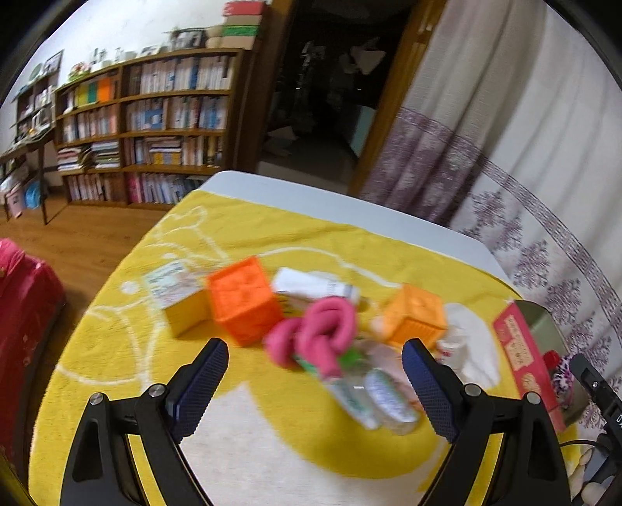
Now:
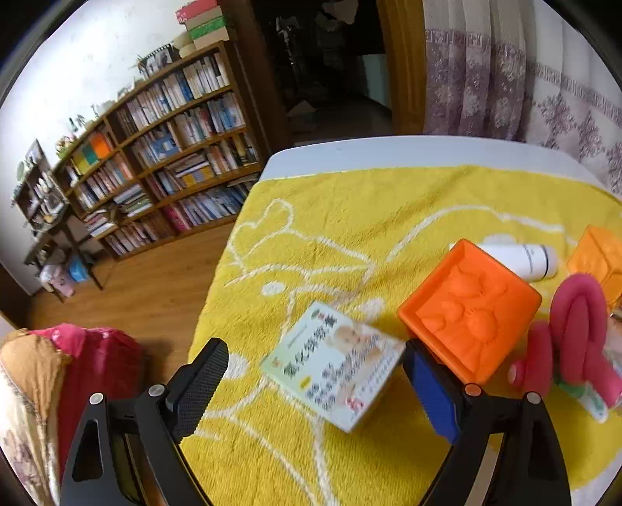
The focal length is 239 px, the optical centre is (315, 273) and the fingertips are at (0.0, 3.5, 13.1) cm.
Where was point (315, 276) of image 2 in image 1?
[193, 257]
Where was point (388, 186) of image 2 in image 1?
[271, 221]
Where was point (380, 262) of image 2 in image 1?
[232, 262]
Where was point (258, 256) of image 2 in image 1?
[170, 236]
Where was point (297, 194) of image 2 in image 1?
[213, 207]
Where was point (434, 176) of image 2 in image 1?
[311, 224]
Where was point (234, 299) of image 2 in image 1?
[146, 255]
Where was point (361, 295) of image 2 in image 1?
[210, 274]
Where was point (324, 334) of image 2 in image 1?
[172, 272]
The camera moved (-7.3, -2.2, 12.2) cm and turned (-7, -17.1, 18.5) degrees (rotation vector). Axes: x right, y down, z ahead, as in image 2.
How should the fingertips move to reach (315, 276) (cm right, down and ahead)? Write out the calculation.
In image 1: (193, 257)
Lens distortion: too large to triangulate
Estimated depth ≈ 18.4 cm
Right of the camera = (x - centre x) · depth / focal length = (315 - 315) · 18.4 / 239 = 0.0 cm
Down from the camera = (y - centre y) · depth / focal length = (276 - 273) · 18.4 / 239 = 0.2 cm
From the fingertips = (right, down, depth) - fingertips = (0.0, 0.2, 18.4) - (0.0, 3.5, 13.1) = (0.0, -3.3, 5.3) cm
Between the fingers? no
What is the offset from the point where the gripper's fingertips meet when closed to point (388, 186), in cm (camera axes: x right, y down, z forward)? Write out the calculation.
In image 1: (271, 221)
Lens distortion: too large to triangulate
Estimated depth ≈ 25.2 cm
Right of the camera ≈ 8.4 cm
Down from the camera ≈ -10.0 cm
From the fingertips = (right, down, depth) - fingertips = (8.4, -10.0, 25.2) - (0.0, 3.5, 13.1) = (8.4, -13.5, 12.1) cm
Between the fingers? no
